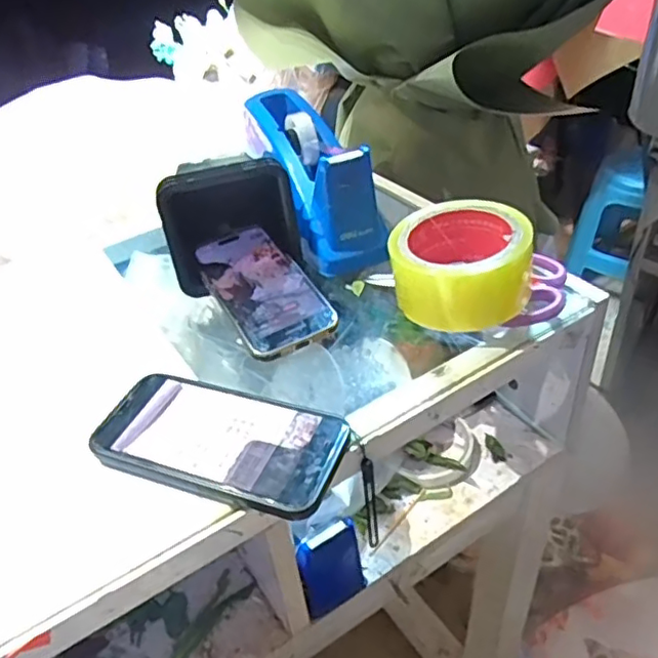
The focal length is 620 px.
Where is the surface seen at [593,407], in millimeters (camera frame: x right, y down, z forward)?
(253, 75, 593)

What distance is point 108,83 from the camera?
3.640 ft

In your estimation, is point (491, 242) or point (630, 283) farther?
point (630, 283)

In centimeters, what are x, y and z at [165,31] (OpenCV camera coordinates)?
(-37.5, -68.3, 142.5)

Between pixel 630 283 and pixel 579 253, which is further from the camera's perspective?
pixel 579 253

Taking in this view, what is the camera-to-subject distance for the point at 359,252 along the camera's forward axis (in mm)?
533

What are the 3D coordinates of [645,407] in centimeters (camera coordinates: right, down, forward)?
(50.1, 12.4, 98.4)

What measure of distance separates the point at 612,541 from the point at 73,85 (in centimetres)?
124.8

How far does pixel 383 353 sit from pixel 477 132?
13.66 inches

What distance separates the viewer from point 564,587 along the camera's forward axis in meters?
1.085

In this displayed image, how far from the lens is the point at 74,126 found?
1038mm

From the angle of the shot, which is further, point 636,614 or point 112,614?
point 636,614

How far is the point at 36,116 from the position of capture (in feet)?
3.297

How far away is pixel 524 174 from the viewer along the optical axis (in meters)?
0.831

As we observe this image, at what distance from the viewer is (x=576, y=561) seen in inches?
41.80

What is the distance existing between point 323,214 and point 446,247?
107mm

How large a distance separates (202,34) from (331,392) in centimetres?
116.1

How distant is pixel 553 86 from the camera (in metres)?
1.439

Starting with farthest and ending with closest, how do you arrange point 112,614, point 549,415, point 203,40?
point 203,40 > point 549,415 > point 112,614

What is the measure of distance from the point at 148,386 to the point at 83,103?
0.817 metres

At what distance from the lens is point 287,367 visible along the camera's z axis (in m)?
0.500

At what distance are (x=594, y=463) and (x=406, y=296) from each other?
302 mm

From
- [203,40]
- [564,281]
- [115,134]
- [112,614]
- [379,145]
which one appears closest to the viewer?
[112,614]
